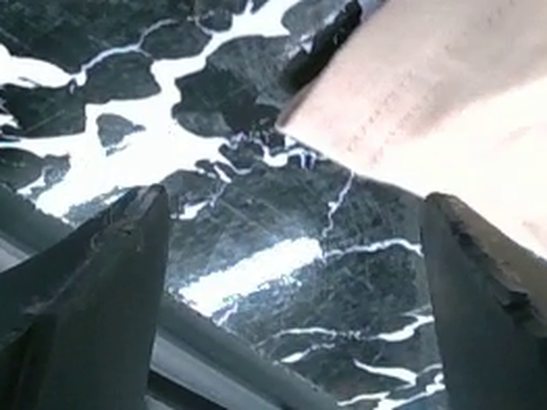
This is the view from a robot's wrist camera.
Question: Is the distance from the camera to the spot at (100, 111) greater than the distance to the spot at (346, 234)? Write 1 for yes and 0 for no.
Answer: 0

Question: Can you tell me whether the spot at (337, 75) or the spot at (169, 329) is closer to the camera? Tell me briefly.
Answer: the spot at (337, 75)

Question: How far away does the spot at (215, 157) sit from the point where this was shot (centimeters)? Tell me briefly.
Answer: Around 17.8 centimeters.

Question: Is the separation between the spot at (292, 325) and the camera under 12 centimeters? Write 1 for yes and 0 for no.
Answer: 0

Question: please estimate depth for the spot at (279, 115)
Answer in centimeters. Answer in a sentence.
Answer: It's roughly 16.8 centimeters from the lens.

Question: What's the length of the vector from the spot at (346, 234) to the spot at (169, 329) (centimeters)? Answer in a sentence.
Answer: They're about 7.2 centimeters apart.

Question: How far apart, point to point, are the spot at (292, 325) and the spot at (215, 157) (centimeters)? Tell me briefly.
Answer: About 7.2 centimeters, straight-line.

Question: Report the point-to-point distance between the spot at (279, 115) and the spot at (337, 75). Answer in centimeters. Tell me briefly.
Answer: roughly 1.9 centimeters

